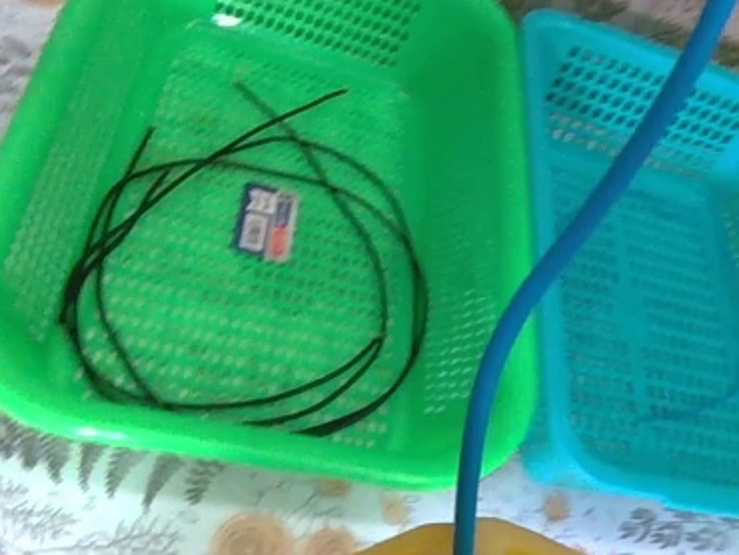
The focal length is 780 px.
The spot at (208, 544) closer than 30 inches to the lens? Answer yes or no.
yes
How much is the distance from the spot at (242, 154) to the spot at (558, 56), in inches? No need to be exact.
9
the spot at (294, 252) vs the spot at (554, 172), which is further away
spot at (554, 172)
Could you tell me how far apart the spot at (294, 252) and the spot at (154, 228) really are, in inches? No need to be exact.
3
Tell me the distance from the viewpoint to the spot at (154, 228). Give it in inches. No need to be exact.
19
